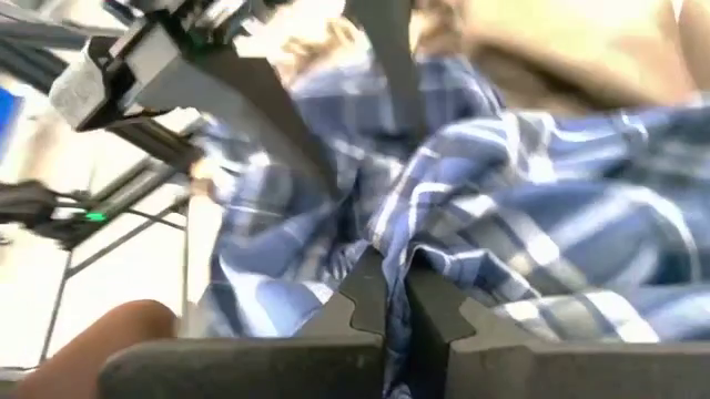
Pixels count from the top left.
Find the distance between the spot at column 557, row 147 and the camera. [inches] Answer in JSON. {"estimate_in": 4.7}
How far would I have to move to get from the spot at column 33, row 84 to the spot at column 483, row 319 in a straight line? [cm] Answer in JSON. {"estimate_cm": 48.4}
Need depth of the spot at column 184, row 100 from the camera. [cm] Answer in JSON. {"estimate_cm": 13.1}
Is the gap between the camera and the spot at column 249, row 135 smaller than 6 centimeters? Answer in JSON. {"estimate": false}
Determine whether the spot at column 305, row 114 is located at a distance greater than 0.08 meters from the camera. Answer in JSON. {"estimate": true}
